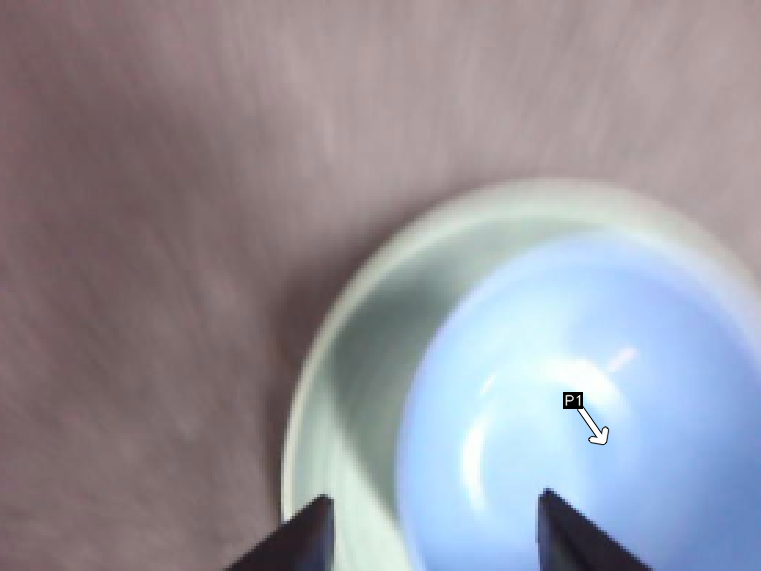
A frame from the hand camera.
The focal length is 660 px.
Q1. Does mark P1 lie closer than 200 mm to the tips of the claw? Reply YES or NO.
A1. YES

